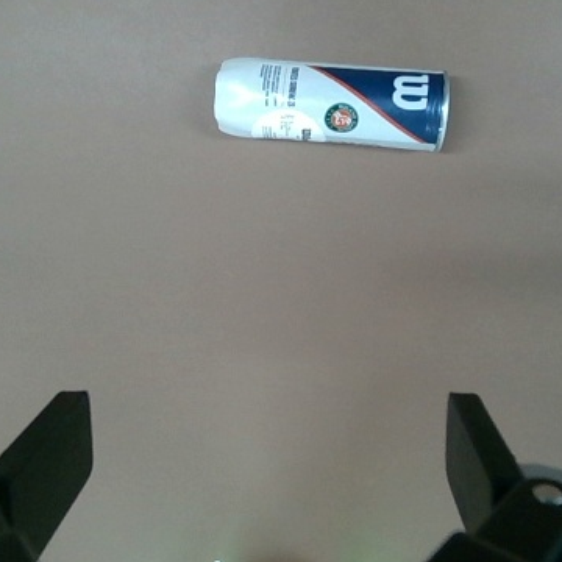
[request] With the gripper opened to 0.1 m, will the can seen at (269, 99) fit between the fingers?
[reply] yes
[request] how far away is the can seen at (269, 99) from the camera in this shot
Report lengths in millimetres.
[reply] 542 mm
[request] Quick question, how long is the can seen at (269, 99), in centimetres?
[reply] 20.6 cm
